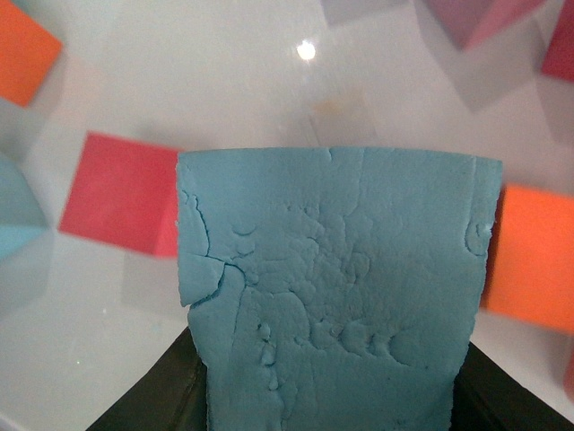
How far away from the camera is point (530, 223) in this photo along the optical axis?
16.4 centimetres

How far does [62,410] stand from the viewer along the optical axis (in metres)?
0.24

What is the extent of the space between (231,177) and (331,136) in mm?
186

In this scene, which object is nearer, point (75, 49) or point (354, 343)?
point (354, 343)

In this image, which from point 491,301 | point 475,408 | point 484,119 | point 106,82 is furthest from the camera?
point 106,82

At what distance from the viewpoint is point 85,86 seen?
0.874ft

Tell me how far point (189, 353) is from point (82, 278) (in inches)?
8.50

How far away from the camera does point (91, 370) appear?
0.24 metres

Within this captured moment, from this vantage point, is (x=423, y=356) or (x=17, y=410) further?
(x=17, y=410)

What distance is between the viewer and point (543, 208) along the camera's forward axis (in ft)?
0.55

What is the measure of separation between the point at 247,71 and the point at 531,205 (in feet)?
0.64

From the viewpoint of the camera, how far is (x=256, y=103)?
9.85 inches

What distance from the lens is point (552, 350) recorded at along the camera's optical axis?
21.3 centimetres

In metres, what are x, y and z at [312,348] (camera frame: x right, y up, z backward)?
(0.005, -0.025, -0.068)

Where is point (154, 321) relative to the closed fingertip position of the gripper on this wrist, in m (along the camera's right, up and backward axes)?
(-0.098, -0.047, -0.140)

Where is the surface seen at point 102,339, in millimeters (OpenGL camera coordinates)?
(-127, -82, -243)

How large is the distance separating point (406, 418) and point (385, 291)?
25 mm

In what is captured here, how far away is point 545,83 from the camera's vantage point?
23.2 cm

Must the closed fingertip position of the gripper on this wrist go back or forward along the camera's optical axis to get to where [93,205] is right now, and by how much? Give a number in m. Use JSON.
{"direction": "forward", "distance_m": 0.087}

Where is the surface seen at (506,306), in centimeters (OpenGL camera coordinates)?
(9.9, -3.9, -16.0)

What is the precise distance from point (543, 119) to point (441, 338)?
22.9cm

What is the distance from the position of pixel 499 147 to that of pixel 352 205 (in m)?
0.21

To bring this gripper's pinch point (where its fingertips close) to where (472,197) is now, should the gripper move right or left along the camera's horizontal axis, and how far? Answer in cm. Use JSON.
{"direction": "right", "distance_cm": 2.6}

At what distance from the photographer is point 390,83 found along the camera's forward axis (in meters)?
0.24

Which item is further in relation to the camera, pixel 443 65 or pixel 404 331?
pixel 443 65

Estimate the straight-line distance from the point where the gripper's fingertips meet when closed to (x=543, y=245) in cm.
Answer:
12.5

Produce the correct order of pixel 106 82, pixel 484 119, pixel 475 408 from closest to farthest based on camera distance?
pixel 475 408, pixel 484 119, pixel 106 82
